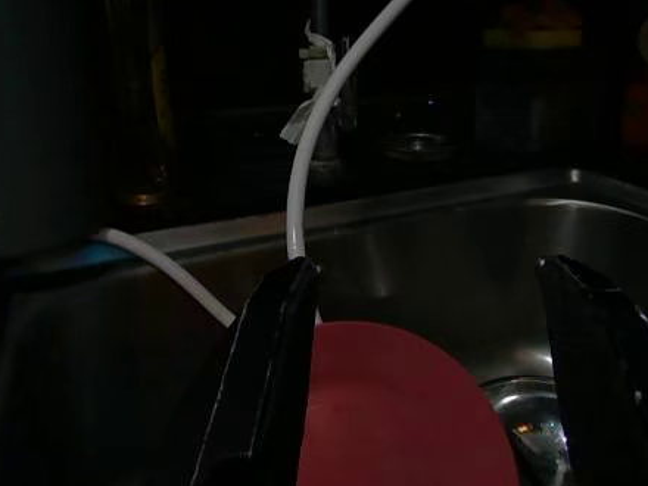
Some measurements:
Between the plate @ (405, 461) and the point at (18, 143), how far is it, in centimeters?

That's roughly 30.2cm.

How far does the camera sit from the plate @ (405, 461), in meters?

0.375m from the camera.

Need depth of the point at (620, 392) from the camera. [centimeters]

I'd say 7.3cm.

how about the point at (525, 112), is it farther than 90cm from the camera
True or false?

False

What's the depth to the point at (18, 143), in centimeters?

It's 36.8cm away.

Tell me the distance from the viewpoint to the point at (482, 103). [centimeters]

Roughly 62.1cm from the viewpoint.

